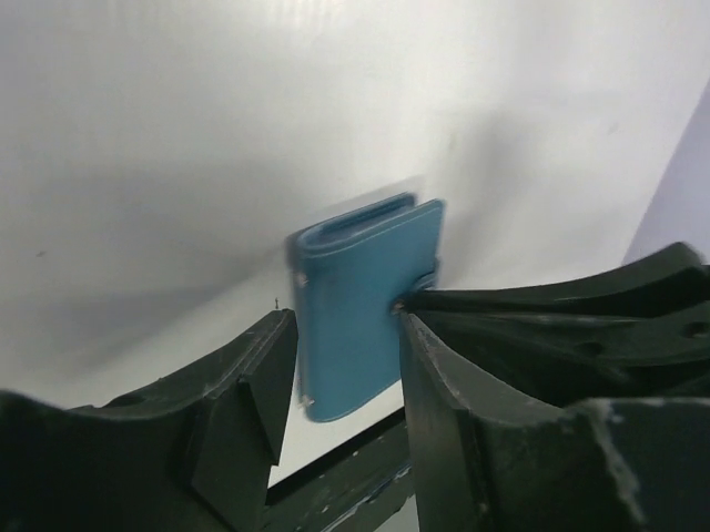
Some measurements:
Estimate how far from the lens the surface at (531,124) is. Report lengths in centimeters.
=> The depth is 26.8 cm.
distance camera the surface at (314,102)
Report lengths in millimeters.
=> 153 mm, roughly.
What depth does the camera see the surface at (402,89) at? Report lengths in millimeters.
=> Maybe 179 mm.
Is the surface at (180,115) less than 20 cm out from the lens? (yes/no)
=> Yes
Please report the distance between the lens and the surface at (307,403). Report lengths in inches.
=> The depth is 8.5 in.
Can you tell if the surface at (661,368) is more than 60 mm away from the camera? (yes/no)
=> Yes
